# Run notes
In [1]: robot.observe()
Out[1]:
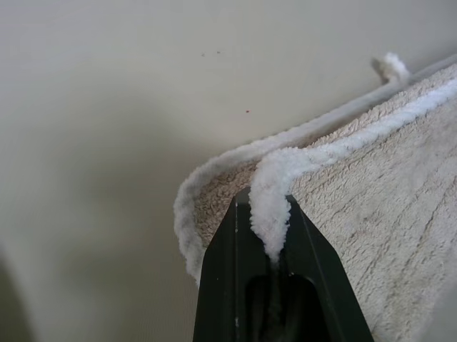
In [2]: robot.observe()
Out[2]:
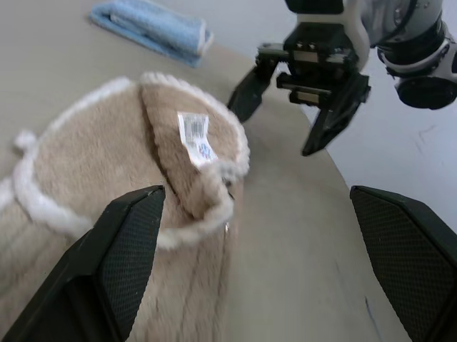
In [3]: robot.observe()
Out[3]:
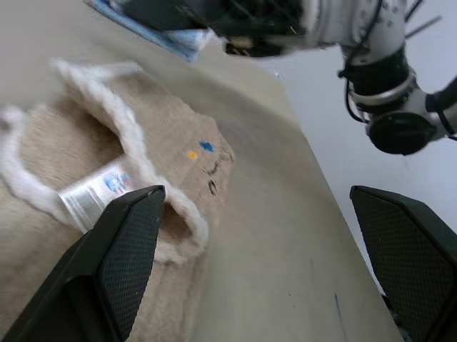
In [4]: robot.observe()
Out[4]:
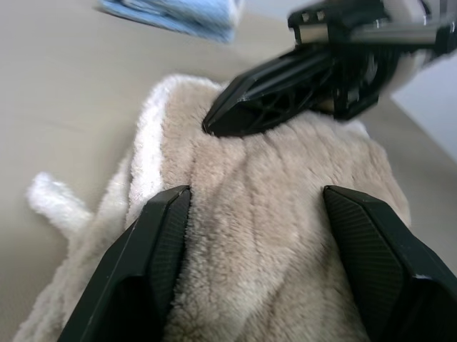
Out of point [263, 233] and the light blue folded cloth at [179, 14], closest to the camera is point [263, 233].
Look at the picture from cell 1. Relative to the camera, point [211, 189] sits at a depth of 10.7 centimeters.
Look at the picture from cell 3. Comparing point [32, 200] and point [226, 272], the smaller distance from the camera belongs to point [32, 200].
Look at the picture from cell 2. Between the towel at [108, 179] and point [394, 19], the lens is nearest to the towel at [108, 179].
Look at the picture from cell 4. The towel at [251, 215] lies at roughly 8.8 centimeters from the camera.
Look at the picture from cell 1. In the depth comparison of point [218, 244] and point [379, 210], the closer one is point [218, 244].
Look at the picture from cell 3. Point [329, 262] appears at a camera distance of 24.5 centimeters.
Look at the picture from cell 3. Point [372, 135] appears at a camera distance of 35.1 centimeters.
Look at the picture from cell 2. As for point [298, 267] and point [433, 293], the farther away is point [298, 267].
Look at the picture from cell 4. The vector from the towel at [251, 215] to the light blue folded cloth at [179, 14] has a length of 36.2 centimeters.
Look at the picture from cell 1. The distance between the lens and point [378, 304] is 10.1 centimeters.
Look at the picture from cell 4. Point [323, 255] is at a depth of 8.6 centimeters.
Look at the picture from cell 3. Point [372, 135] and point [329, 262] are 19.0 centimeters apart.
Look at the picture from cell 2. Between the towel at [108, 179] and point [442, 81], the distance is 33.6 centimeters.
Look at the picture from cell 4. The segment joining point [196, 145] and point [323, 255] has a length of 6.7 centimeters.
